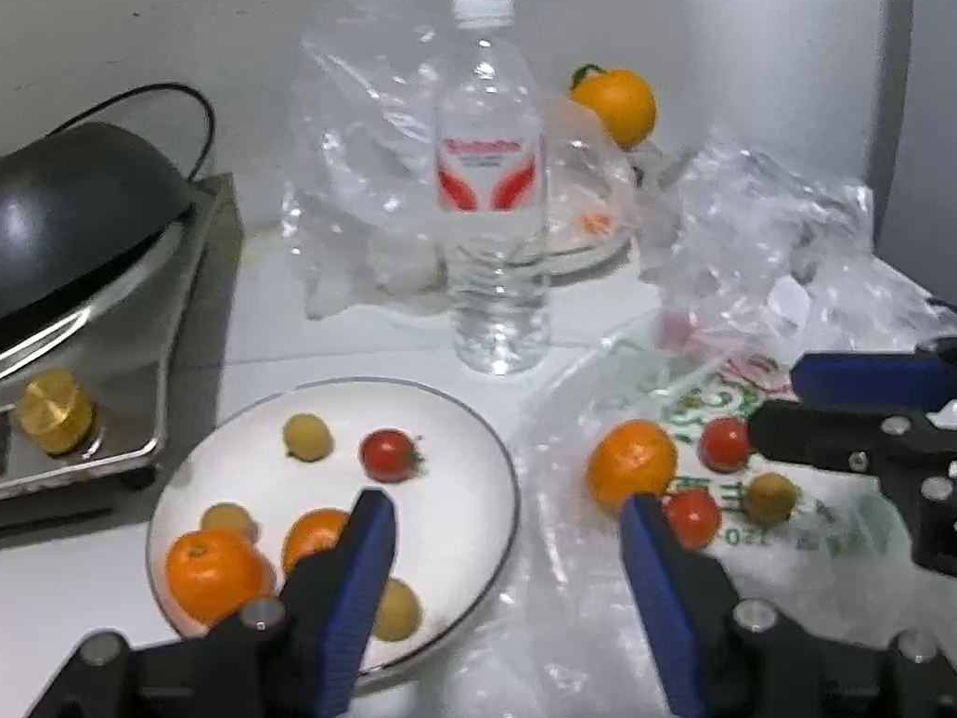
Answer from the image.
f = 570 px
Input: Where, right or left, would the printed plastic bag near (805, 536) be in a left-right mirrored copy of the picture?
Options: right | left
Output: left
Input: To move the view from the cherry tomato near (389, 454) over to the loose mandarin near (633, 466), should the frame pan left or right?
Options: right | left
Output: right
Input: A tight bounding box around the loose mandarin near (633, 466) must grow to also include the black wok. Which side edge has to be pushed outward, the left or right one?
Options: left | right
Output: left
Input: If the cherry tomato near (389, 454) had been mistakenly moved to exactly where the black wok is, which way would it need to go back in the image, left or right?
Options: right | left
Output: right
